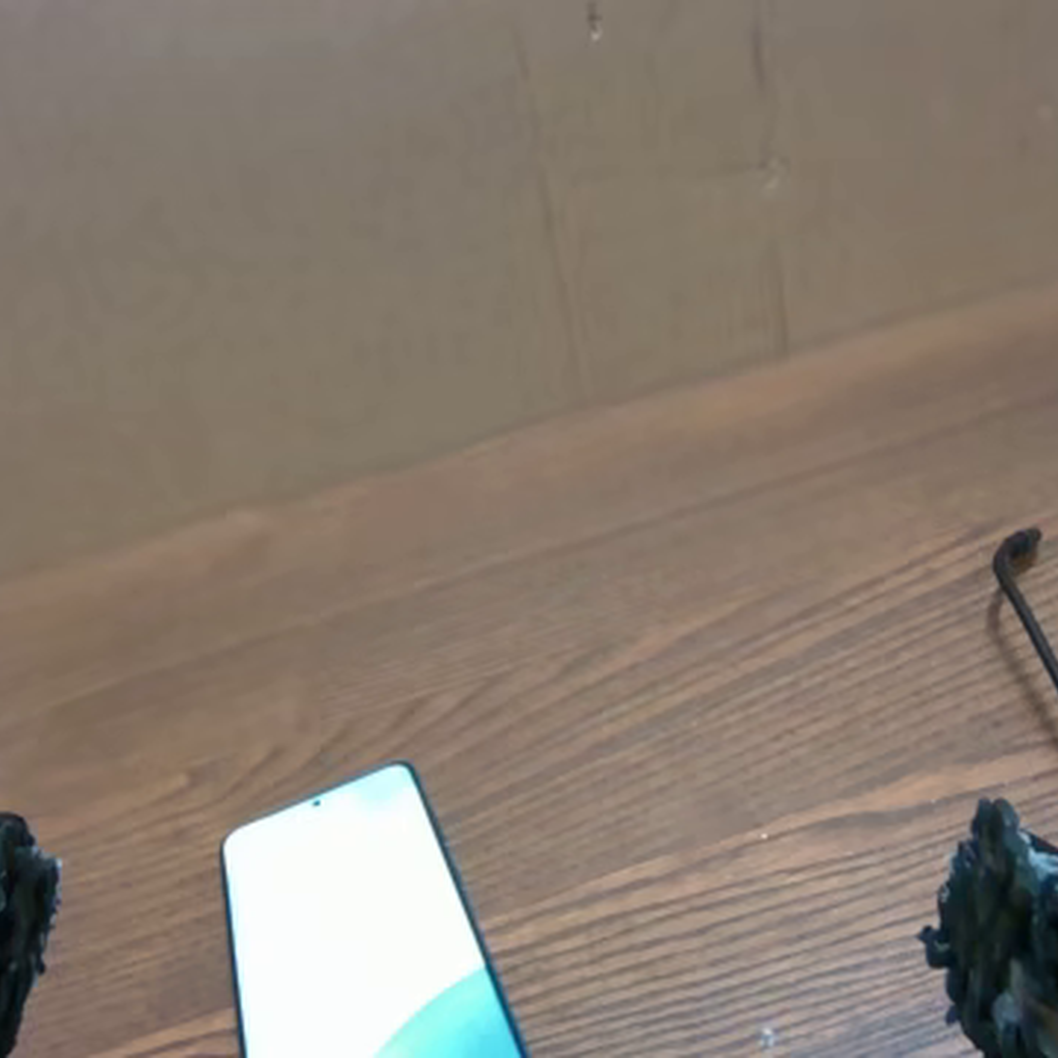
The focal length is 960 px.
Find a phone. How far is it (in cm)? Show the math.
Position in the image: (368, 983)
Edge pixels: (236, 996), (466, 906)
Apparent span = sqrt((466 - 236)^2 + (996 - 906)^2) = 247 px
Physical span ≈ 7.3 cm
Distance from the camera = focal length * physical span / apparent span = 960 * 7.3 / 247 = 28.4 cm
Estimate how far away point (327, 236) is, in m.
0.56
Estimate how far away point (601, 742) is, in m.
0.36
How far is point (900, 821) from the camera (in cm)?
29.9
